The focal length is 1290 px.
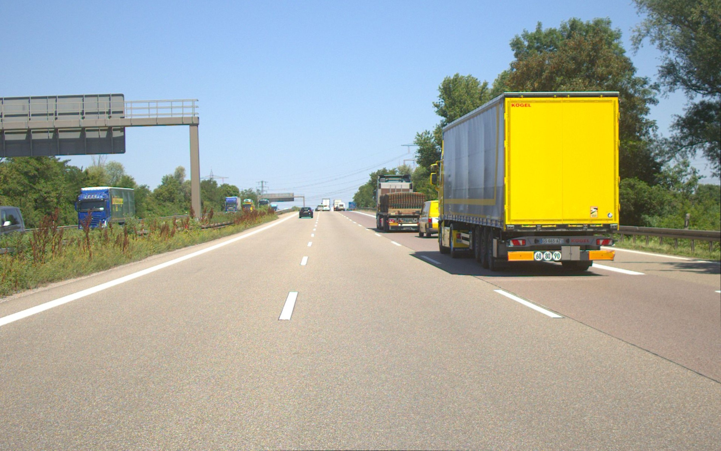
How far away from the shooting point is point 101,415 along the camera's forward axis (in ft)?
31.5

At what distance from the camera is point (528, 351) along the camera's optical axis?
1382cm

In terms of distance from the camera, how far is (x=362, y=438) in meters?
8.62

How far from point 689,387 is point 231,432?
436 cm

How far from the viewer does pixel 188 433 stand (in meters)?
8.79

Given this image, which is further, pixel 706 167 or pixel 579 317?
pixel 706 167

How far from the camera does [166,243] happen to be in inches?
1845

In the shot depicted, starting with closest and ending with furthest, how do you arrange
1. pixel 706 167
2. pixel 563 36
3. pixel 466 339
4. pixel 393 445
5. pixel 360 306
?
pixel 393 445 < pixel 466 339 < pixel 360 306 < pixel 706 167 < pixel 563 36

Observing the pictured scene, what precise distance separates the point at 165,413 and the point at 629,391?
388 centimetres

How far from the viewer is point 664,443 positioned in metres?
8.44

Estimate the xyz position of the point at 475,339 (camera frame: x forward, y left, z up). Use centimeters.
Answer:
(1505, -137, -138)

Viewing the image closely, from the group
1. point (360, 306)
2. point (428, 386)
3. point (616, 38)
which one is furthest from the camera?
point (616, 38)

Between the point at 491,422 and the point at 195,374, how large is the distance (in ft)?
12.0

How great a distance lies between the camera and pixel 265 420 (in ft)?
30.8

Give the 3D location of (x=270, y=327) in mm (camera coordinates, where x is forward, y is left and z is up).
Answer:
(16746, 1145, -1373)

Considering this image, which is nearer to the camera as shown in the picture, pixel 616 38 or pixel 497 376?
pixel 497 376

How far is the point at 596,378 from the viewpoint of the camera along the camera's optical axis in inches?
459

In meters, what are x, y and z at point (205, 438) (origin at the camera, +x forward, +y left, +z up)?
(8.68, 1.03, -1.46)

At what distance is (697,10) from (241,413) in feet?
198

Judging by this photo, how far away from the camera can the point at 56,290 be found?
24.8m

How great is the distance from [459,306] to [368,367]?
7655 millimetres

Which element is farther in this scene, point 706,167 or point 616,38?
point 616,38

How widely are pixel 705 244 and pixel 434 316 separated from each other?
26062 mm
